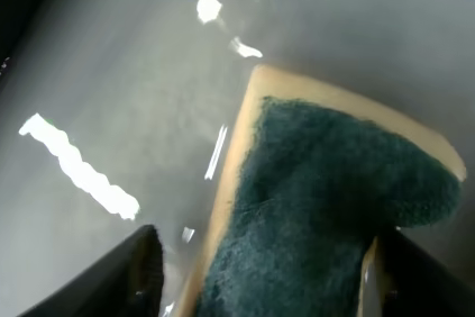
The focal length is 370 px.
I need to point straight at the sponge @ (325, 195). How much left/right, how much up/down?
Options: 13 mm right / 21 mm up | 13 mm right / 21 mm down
13 mm right / 21 mm up
